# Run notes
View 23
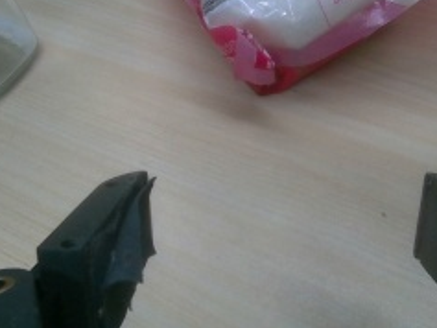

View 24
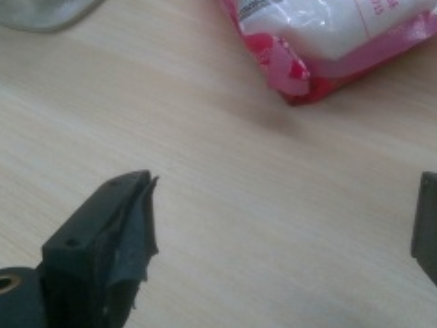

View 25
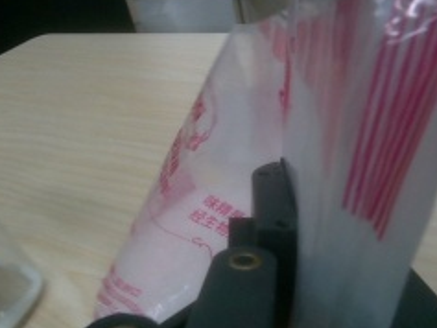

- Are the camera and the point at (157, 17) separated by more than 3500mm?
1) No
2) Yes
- 1
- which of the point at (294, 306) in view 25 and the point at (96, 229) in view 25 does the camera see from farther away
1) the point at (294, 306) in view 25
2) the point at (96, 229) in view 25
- 2
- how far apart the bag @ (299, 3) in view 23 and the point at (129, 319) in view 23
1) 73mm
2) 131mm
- 2
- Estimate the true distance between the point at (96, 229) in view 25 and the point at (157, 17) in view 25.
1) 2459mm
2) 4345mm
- 1
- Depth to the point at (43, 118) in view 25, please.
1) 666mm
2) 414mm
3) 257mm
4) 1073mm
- 2
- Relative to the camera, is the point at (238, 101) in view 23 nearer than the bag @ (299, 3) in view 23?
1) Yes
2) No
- 2
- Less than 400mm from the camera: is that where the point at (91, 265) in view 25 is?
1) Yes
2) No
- 1
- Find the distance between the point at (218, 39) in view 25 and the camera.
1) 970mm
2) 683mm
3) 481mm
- 3
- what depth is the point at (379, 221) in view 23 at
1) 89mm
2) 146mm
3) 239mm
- 2
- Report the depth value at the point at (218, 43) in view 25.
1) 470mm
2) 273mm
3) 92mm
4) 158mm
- 1
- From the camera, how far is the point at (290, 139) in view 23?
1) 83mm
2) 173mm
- 2
